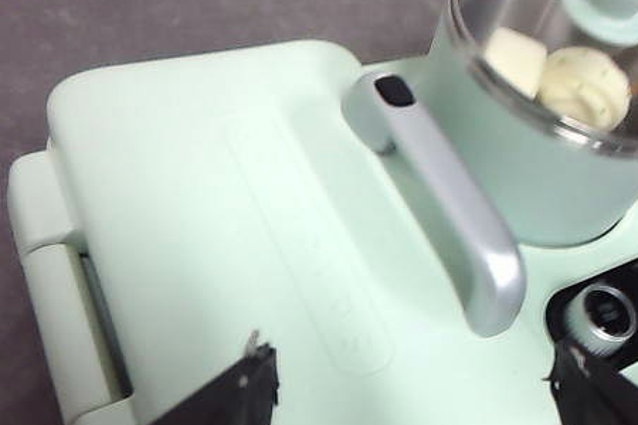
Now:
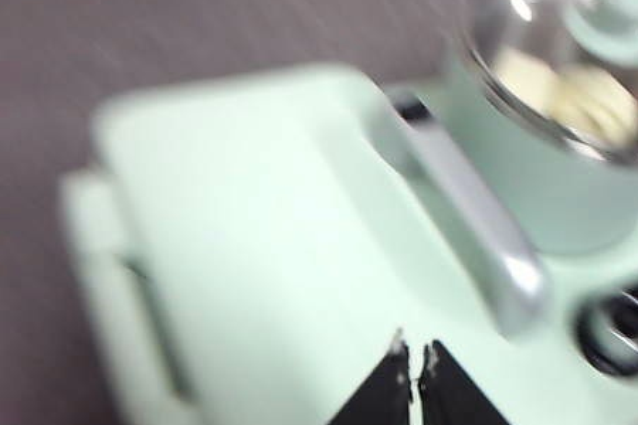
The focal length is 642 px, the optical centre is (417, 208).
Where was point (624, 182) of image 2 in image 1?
[612, 169]
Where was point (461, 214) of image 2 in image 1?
[440, 202]
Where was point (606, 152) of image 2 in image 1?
[595, 138]
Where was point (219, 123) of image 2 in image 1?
[186, 96]
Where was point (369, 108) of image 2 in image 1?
[348, 85]
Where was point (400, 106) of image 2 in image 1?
[379, 85]
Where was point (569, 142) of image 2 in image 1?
[557, 127]
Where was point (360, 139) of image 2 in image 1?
[337, 117]
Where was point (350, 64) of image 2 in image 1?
[332, 32]
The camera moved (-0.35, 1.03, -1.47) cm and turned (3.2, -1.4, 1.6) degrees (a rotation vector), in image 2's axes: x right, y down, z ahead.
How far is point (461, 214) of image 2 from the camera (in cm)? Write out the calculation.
In image 1: (440, 202)
Lens distortion: small
Without the rotation = (440, 202) rotated by (-3.2, 1.4, -1.6) degrees = (456, 237)
Shift in y = 237 - 214 = 23 px
Pixels from centre = 237 - 208 = 29 px
Depth = (focal length × move down - pixels from centre × move ahead) / shift = (642 × 1.03 - 29 × (-1.47)) / 23 = (661.26 - (-42.63)) / 23 = 703.89 / 23 = 30.6 cm
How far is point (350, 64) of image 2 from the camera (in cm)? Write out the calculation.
In image 1: (332, 32)
Lens distortion: small
Without the rotation = (332, 32) rotated by (-3.2, 1.4, -1.6) degrees = (345, 73)
Shift in y = 73 - 64 = 9 px, too small to triangulate
Depth ≈ 55.5 cm
